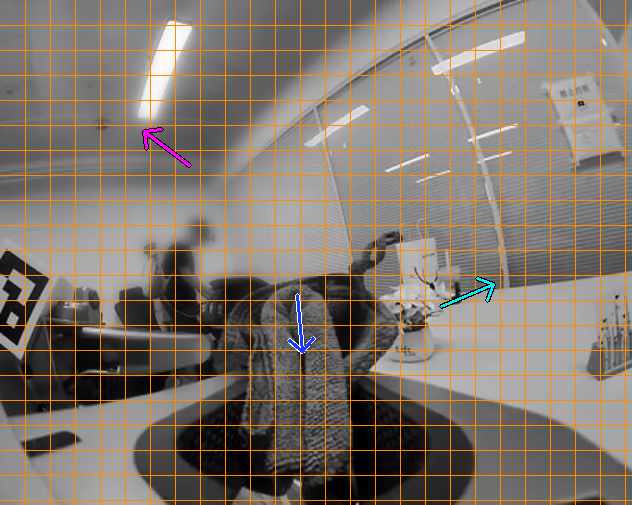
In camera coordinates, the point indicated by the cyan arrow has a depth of 113.8 cm.
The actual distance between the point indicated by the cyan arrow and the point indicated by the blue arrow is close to 148.7 cm.
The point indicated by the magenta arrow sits 285.7 cm from the camera.
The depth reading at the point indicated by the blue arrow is 8.3 cm.
